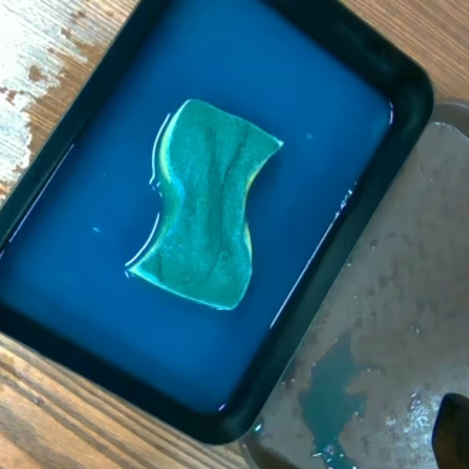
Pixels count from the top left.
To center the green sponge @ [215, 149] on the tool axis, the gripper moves 0.3 inches to the right and 0.3 inches up.
